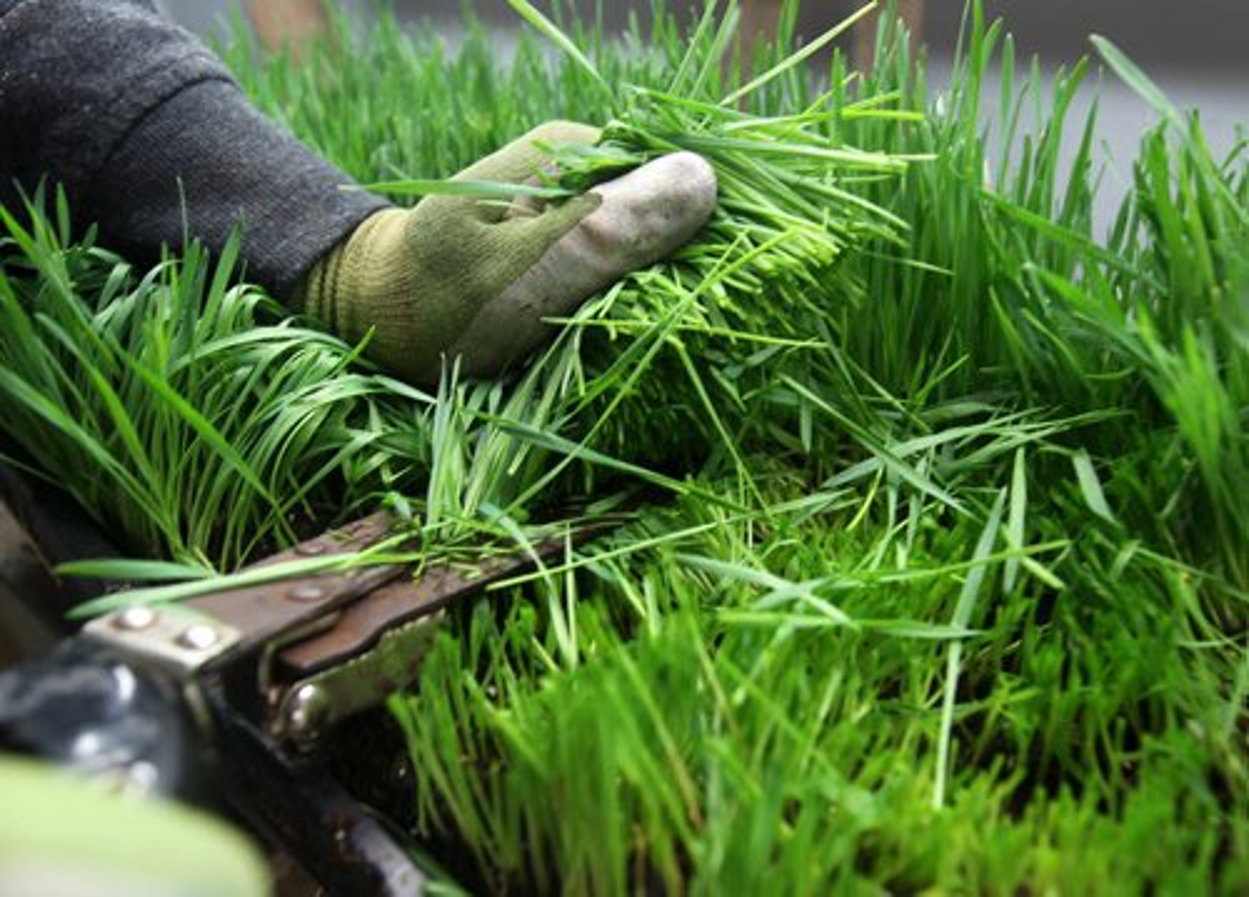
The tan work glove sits 0.63 metres from the camera.
